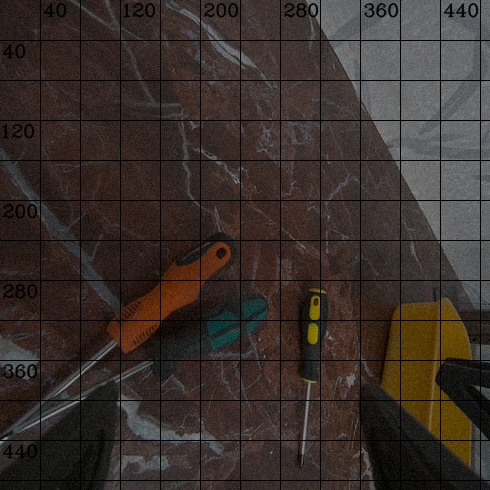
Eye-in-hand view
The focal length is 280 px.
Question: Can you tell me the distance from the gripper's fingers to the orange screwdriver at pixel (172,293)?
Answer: Approximately 3.6 inches

